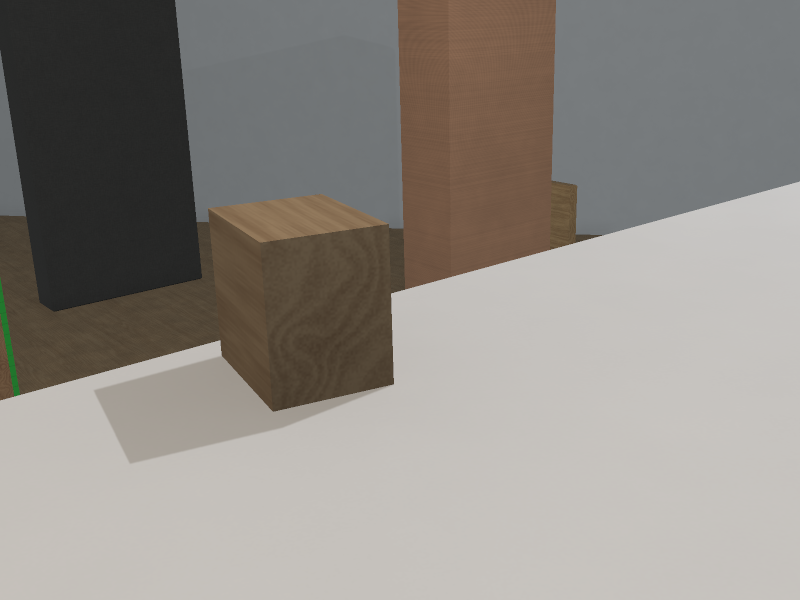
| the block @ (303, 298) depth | 19.3cm. |
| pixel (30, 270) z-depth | 322.0cm. |
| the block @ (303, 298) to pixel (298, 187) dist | 355.9cm. |
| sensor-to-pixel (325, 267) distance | 19.3cm. |
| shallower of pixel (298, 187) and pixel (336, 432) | Pixel (336, 432). |
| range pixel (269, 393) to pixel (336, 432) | 1.9cm. |
